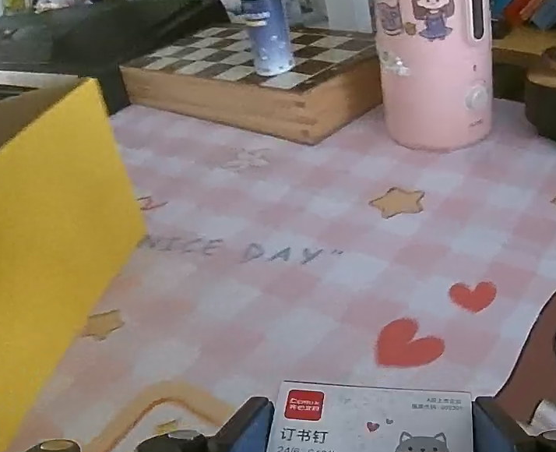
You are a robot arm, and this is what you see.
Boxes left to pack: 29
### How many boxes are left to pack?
29 boxes

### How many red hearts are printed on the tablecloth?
two

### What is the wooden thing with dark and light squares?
a chessboard

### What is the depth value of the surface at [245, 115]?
0.494 m

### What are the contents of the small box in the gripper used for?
They are staples, used in a stapler to fasten sheets of paper together.

